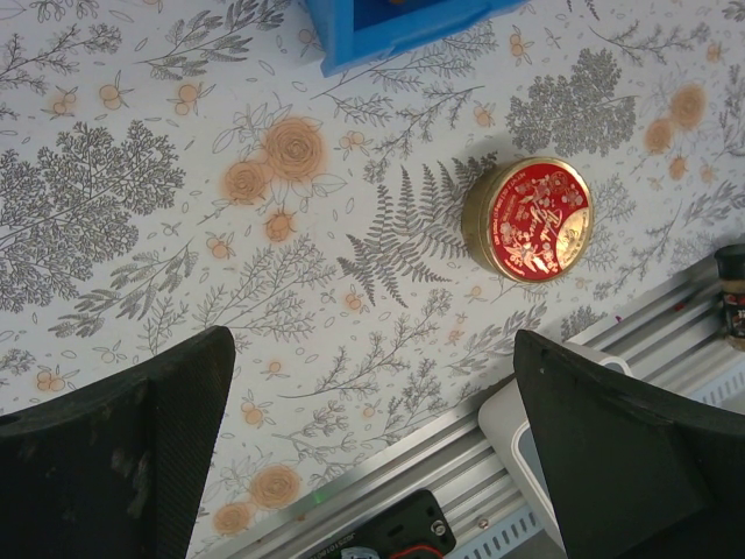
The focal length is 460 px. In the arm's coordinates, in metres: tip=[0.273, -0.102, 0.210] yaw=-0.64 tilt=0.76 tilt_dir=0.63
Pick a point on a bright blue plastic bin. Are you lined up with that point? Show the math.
Bright blue plastic bin: at (361, 32)
Spot straight below the gripper: (300, 266)
Error right in the image ≈ 0.032 m
Error up in the image ≈ 0.147 m
Image right, in the arm's axes = (cos(yaw), sin(yaw)) = (cos(-0.64), sin(-0.64)) = (0.802, -0.597)
Image up, in the arm's axes = (-sin(yaw), cos(yaw)) = (0.597, 0.802)
Move = error right × image right + error up × image up = 0.032 × (0.802, -0.597) + 0.147 × (0.597, 0.802) = (0.113, 0.099) m
Target = tip + move = (0.273, -0.102) + (0.113, 0.099) = (0.386, -0.003) m
Length of the move = √(0.113² + 0.099²) = 0.150 m
Lined up (within 0.02 m)? 0.150 ≥ 0.02, so no
